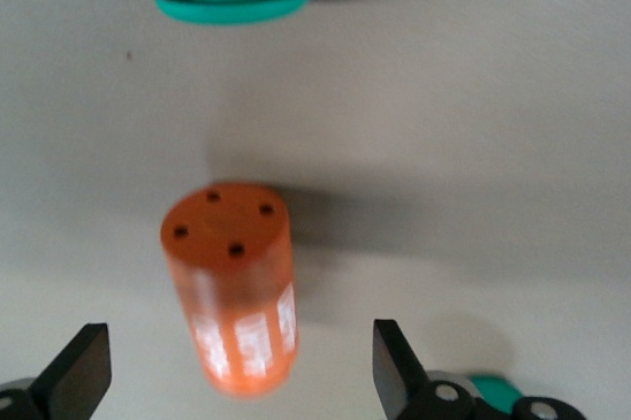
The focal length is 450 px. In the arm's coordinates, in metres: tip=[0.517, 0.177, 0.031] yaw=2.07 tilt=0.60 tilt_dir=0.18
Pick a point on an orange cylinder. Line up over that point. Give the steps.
Orange cylinder: at (226, 241)
Going straight down, the gripper lands at: (243, 331)
Error right in the image ≈ -0.007 m
Error up in the image ≈ 0.036 m
Image right, in the arm's axes = (cos(yaw), sin(yaw)) = (cos(2.07), sin(2.07)) = (-0.479, 0.878)
Image up, in the arm's axes = (-sin(yaw), cos(yaw)) = (-0.878, -0.479)
Move = error right × image right + error up × image up = -0.007 × (-0.479, 0.878) + 0.036 × (-0.878, -0.479) = (-0.028, -0.023) m
New position = tip + move = (0.517, 0.177) + (-0.028, -0.023) = (0.489, 0.154) m
Length of the move = √((-0.028)² + (-0.023)²) = 0.036 m
Lined up already (within 0.02 m)? 0.036 ≥ 0.02, so no
